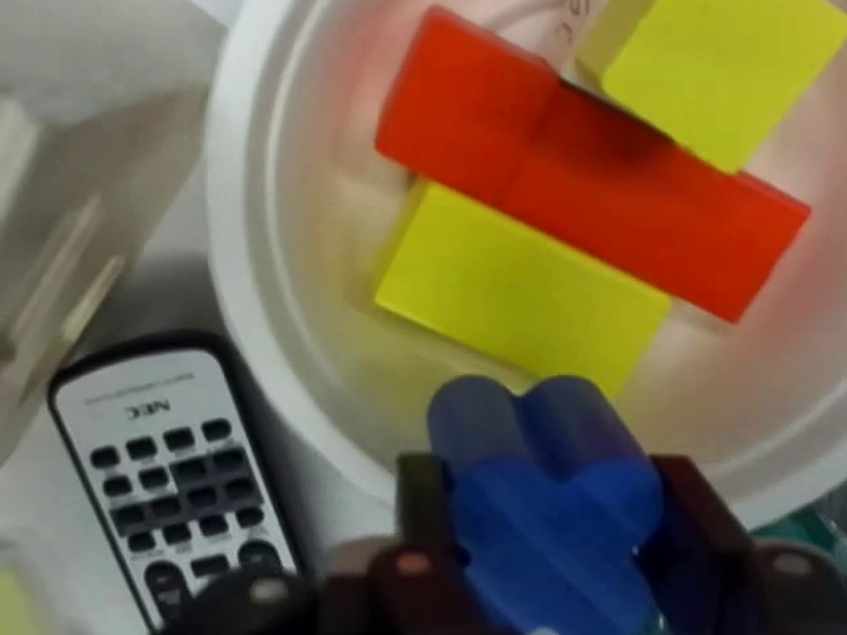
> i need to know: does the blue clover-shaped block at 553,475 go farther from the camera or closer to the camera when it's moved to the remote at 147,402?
Farther.
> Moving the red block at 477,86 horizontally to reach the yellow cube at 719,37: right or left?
Right.
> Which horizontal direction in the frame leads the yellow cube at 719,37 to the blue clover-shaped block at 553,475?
Left.
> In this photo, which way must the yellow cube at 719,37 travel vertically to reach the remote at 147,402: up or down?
Down.
